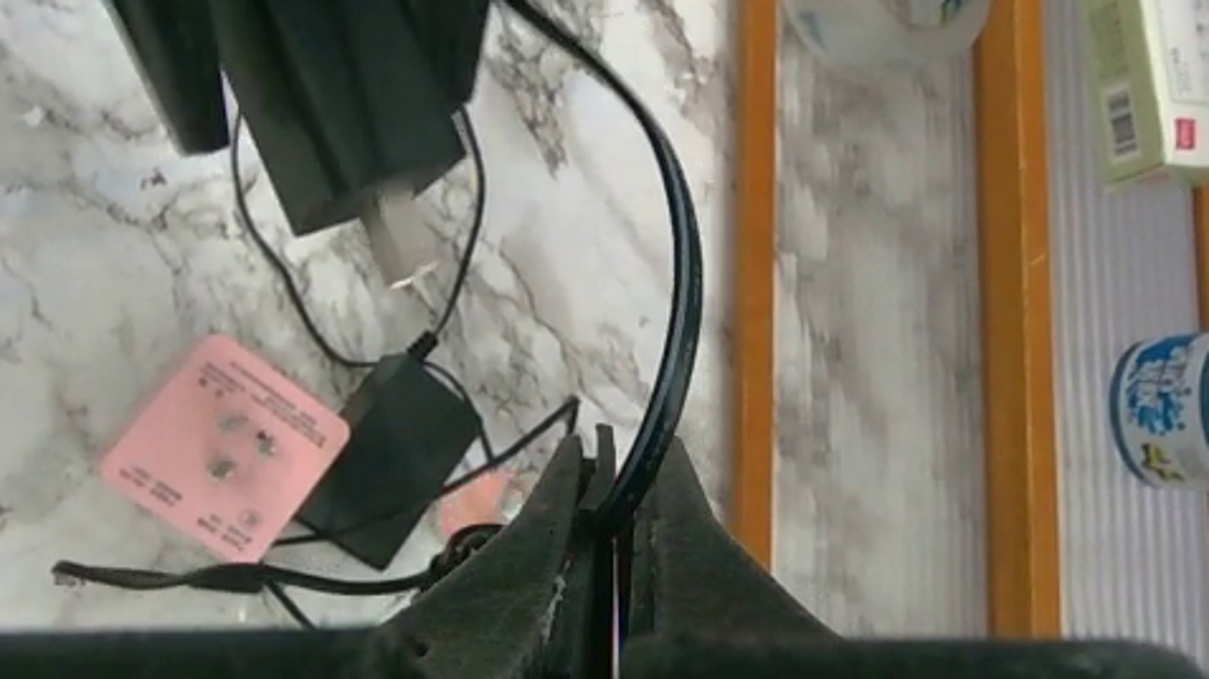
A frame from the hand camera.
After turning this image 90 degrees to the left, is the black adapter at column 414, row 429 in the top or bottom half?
bottom
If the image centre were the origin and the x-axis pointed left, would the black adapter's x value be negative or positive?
positive
